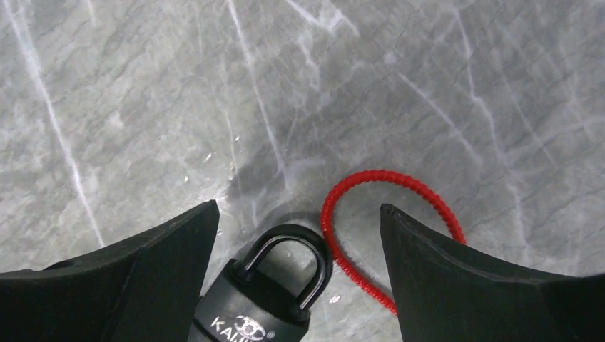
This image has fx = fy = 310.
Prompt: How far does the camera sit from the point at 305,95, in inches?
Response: 5.7 inches

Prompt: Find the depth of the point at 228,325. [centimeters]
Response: 15.1 centimeters

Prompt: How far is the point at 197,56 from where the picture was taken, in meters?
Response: 0.147 meters

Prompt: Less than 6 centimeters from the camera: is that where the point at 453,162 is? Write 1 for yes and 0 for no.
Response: 0

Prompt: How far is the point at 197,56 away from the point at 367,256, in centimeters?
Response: 13.0 centimeters

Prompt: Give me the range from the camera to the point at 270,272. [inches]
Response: 6.7 inches

